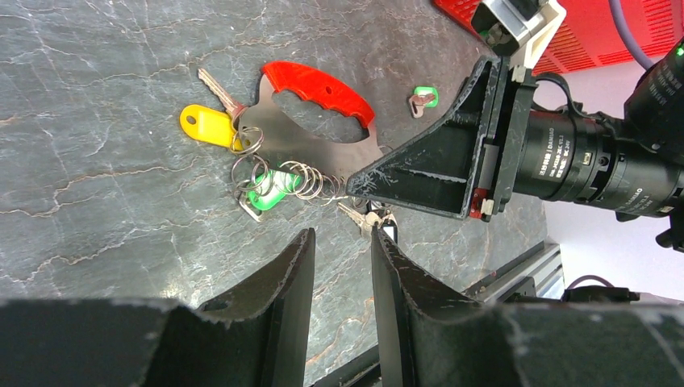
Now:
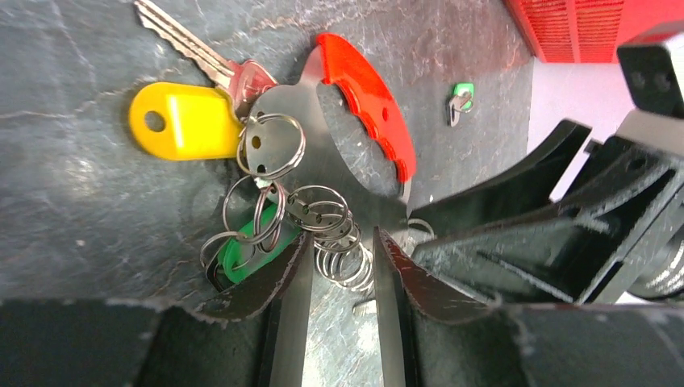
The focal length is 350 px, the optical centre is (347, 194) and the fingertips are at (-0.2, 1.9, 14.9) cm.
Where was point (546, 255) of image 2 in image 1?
[442, 155]
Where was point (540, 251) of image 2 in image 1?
[437, 155]
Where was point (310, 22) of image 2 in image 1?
[274, 42]
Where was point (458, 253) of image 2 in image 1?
[379, 173]
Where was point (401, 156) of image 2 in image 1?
[356, 111]
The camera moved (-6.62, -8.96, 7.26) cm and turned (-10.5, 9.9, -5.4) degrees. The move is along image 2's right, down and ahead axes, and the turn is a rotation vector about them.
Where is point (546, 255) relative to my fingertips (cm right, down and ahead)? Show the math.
Match in image 1: (442, 155)
Lens distortion: small
Corrected for the turn = (442, 155) rotated by (10.5, -9.9, 5.4) degrees = (388, 97)
Parallax in x = 388 - 546 = -158 px
Pixels from centre = 388 - 347 = 41 px
Depth = (focal length * move right - pixels from centre * move ahead) / parallax = (350 * (-6.62) - 41 * 7.26) / (-158) = (-2317 - 297.66) / (-158) = -2614.66 / (-158) = 16.5 cm
Right of the camera = (x - centre x) * depth / focal length = (546 - 347) * 16.5 / 350 = 9.4 cm
Down from the camera = (y - centre y) * depth / focal length = (255 - 194) * 16.5 / 350 = 2.9 cm
Offset = (right, down, depth) - fingertips = (9.4, 2.9, 16.5) - (-0.2, 1.9, 14.9) = (9.6, 1.0, 1.6) cm
Between the fingers? no
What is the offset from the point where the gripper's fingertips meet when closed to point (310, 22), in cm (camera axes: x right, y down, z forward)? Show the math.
Match in image 1: (274, 42)
Lens distortion: small
Corrected for the turn = (274, 42) rotated by (10.5, -9.9, 5.4) degrees = (216, -64)
Parallax in x = 216 - 310 = -94 px
Pixels from centre = 216 - 347 = -131 px
Depth = (focal length * move right - pixels from centre * move ahead) / parallax = (350 * (-6.62) - (-131) * 7.26) / (-94) = (-2317 - (-951.06)) / (-94) = -1365.94 / (-94) = 14.5 cm
Right of the camera = (x - centre x) * depth / focal length = (310 - 347) * 14.5 / 350 = -1.5 cm
Down from the camera = (y - centre y) * depth / focal length = (22 - 194) * 14.5 / 350 = -7.1 cm
Offset = (right, down, depth) - fingertips = (-1.5, -7.1, 14.5) - (-0.2, 1.9, 14.9) = (-1.3, -9.0, -0.4) cm
Between the fingers? no
